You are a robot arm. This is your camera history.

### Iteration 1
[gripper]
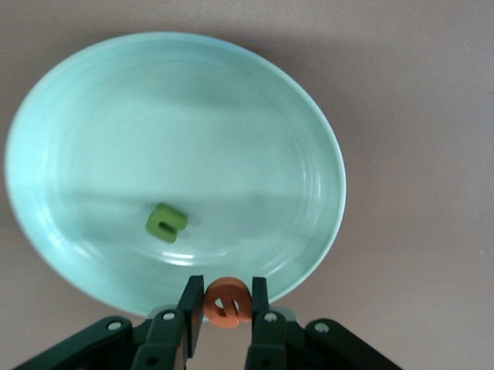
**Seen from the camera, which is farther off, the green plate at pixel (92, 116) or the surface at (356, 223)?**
surface at (356, 223)

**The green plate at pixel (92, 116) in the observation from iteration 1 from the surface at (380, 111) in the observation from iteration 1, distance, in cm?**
17.2


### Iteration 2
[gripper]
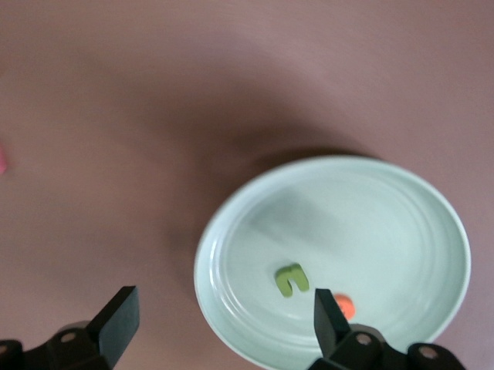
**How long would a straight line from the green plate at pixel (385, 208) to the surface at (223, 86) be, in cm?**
14.5

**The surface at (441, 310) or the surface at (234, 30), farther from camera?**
surface at (441, 310)


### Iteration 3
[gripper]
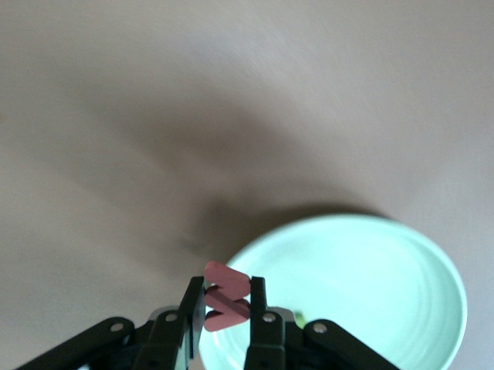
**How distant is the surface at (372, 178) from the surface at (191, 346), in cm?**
15.8

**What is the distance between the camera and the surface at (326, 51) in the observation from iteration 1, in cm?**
16.7

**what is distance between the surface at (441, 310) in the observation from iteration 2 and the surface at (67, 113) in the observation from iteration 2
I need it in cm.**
31.6

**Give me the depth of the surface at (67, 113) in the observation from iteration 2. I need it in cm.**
21.2

